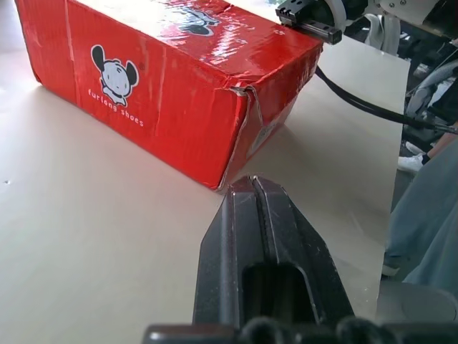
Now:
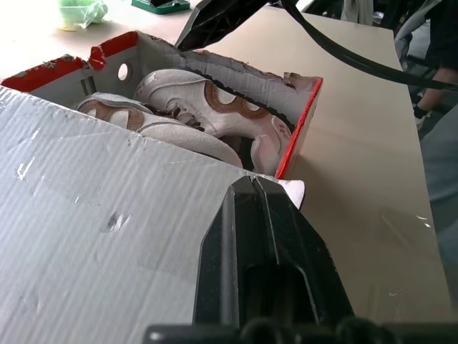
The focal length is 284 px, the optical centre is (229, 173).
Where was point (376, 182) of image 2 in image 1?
[348, 174]
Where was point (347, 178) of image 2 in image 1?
[321, 163]
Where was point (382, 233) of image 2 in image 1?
[337, 215]
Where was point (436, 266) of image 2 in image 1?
[381, 256]
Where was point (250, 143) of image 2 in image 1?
hidden
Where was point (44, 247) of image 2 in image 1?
out of view
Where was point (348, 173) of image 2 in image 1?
[324, 160]
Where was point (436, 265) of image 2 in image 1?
[382, 255]
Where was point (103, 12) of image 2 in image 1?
out of view
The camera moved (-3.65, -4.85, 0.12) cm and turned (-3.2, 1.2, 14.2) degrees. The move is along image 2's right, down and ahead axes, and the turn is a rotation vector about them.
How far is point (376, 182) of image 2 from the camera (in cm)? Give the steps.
Same point in image 1: (348, 174)
Lens distortion: small
With the camera's turn undone = (348, 174) rotated by (3.2, -1.2, -14.2) degrees = (336, 130)
Disparity in y = 130 - 182 = -52 px
Pixels from centre = 130 - 173 = -43 px
Depth = (focal length · move down - pixels from centre · move ahead) / disparity = (284 · (-4.85) - (-43) · 0.12) / (-52) = (-1377.4 - (-5.16)) / (-52) = -1372.24 / (-52) = 26.4 cm
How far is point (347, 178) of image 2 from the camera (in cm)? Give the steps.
Same point in image 1: (321, 163)
Lens distortion: small
With the camera's turn undone = (321, 163) rotated by (3.2, -1.2, -14.2) degrees = (308, 126)
Disparity in y = 126 - 178 = -52 px
Pixels from centre = 126 - 173 = -47 px
Depth = (focal length · move down - pixels from centre · move ahead) / disparity = (284 · (-4.85) - (-47) · 0.12) / (-52) = (-1377.4 - (-5.64)) / (-52) = -1371.76 / (-52) = 26.4 cm
